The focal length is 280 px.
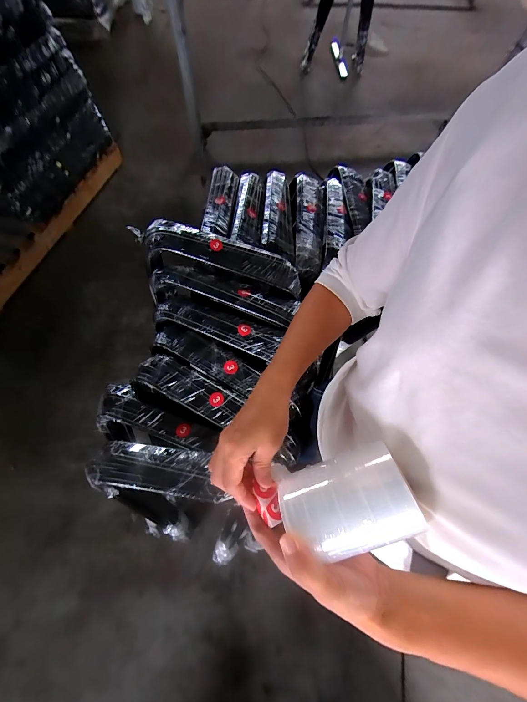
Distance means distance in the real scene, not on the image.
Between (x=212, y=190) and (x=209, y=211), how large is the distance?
0.07 metres

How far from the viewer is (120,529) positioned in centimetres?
116.6

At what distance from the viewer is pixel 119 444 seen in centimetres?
44.3

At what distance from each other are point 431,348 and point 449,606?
221mm

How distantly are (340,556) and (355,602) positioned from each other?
0.113ft

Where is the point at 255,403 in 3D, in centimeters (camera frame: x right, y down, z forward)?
(-0.9, 5.3, 28.6)

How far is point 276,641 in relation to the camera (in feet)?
3.28

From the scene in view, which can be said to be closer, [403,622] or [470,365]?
[470,365]

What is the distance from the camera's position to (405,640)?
22.1 cm

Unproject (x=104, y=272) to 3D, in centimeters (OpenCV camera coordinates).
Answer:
(-101.1, -49.9, 177.0)

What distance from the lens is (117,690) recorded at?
36.33 inches

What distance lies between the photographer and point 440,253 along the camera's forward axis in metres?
0.18

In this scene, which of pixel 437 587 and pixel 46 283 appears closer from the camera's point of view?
pixel 437 587

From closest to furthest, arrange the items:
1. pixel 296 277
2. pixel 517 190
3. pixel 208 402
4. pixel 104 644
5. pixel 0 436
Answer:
pixel 517 190, pixel 208 402, pixel 296 277, pixel 104 644, pixel 0 436

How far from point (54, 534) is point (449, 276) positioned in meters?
1.58

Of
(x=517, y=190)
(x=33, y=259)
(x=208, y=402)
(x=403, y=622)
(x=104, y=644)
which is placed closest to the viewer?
(x=517, y=190)

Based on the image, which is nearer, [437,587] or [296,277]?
[437,587]

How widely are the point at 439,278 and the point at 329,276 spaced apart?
0.19 metres

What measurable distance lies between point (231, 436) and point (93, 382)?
1207 mm

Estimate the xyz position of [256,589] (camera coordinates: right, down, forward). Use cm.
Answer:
(-2.7, 90.1, 105.3)

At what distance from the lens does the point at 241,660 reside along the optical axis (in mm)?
962

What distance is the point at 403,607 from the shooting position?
0.23 meters

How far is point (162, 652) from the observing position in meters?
0.96
